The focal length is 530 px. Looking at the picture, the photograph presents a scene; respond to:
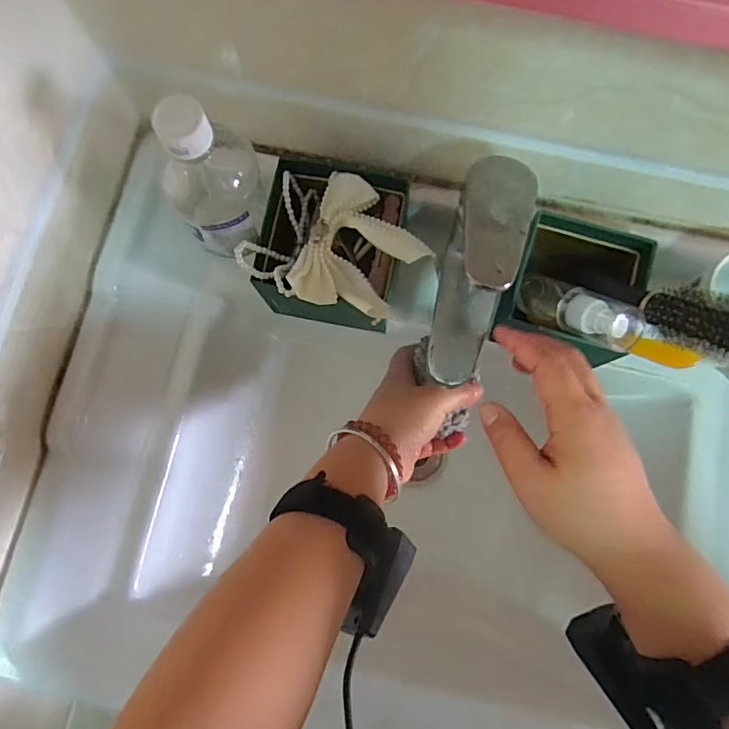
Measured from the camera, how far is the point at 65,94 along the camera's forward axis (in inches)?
14.19

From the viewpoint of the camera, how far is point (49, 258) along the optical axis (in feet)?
1.252

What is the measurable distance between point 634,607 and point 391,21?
13.33 inches

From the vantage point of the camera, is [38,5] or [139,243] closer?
[38,5]

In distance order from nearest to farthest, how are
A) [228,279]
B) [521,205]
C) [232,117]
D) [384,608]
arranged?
[521,205]
[384,608]
[232,117]
[228,279]

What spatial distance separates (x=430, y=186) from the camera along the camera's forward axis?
438 millimetres

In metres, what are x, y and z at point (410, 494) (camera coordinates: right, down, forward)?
(0.048, 0.135, 0.549)

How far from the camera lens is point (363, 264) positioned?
431 millimetres

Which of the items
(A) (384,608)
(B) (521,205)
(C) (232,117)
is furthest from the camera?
(C) (232,117)

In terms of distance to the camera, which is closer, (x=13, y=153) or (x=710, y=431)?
(x=13, y=153)

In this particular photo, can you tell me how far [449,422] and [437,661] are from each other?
22.5 cm

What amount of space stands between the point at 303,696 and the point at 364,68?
35.5 cm

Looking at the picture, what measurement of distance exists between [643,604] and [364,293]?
0.810 ft

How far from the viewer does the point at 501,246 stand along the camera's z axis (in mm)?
281

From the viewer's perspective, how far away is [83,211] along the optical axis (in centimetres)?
40.7

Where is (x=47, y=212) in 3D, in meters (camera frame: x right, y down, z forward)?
(-0.221, -0.106, 0.370)

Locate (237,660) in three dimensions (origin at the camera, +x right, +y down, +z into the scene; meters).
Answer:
(-0.056, 0.129, 0.232)

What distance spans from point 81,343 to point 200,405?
0.349ft

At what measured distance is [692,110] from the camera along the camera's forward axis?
0.308 metres

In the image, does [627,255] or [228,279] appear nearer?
[627,255]

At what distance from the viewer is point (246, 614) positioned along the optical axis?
248mm

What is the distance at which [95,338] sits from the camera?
17.01 inches

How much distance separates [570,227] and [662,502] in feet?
0.792
